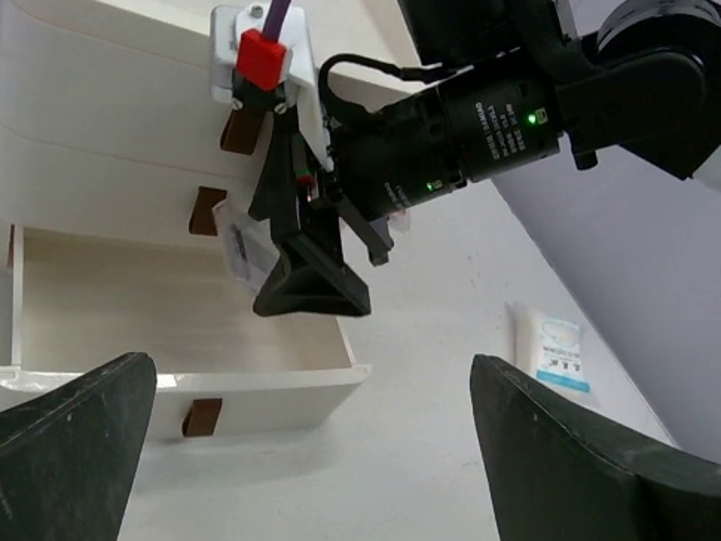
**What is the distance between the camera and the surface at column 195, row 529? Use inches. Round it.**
15 inches.

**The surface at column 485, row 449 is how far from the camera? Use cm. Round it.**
I'd estimate 14 centimetres.

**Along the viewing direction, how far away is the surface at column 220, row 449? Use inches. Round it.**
The depth is 17 inches.

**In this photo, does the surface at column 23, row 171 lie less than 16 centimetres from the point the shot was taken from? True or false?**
false

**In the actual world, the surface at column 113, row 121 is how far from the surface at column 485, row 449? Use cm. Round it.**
Best guess: 30 centimetres.

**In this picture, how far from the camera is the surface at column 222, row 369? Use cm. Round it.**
48 centimetres from the camera.

